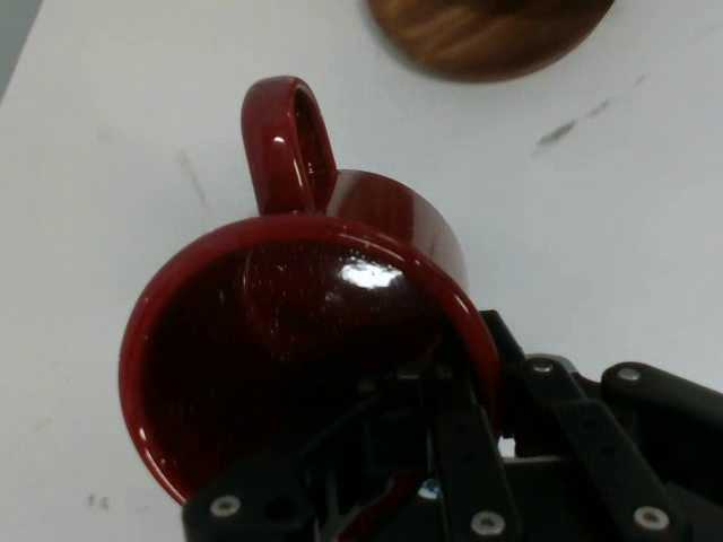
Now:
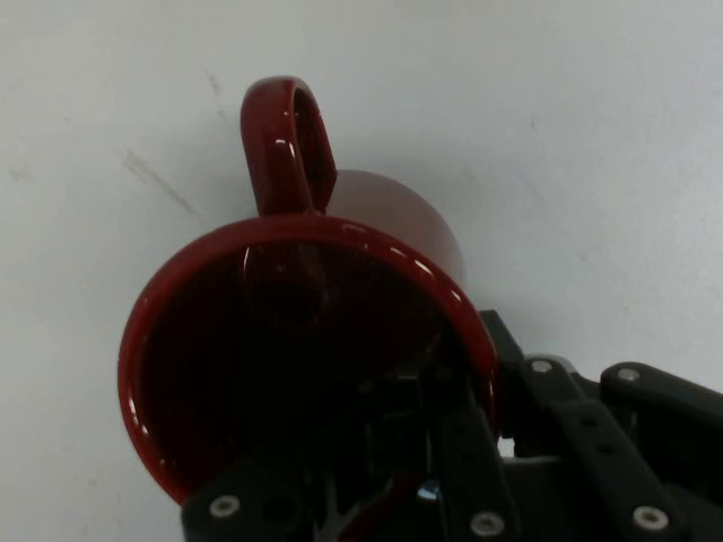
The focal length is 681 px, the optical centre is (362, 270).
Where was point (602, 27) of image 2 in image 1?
[515, 186]
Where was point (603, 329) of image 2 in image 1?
hidden
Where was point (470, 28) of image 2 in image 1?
[435, 154]
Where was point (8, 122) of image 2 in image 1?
[120, 95]
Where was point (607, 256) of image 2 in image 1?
hidden
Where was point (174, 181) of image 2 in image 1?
[208, 175]
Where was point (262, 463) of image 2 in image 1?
on the gripper
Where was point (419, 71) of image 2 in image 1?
[393, 168]
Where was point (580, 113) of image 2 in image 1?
[481, 234]
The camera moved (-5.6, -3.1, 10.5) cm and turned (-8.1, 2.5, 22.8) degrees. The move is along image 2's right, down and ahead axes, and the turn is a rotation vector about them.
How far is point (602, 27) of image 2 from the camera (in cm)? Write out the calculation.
Match in image 1: (515, 186)
Lens distortion: small
With the camera's turn undone = (515, 186) rotated by (8.1, -2.5, -22.8) degrees = (425, 40)
Shift in x = 425 - 602 = -177 px
Pixels from centre = 425 - 362 = 63 px
Depth = (focal length · move right - pixels from centre · move ahead) / shift = (681 · (-5.6) - 63 · 10.5) / (-177) = (-3813.6 - 661.5) / (-177) = -4475.1 / (-177) = 25.3 cm
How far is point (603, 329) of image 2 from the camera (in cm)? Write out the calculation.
Match in image 1: hidden, so can't triangulate
Estimated depth ≈ 26.5 cm
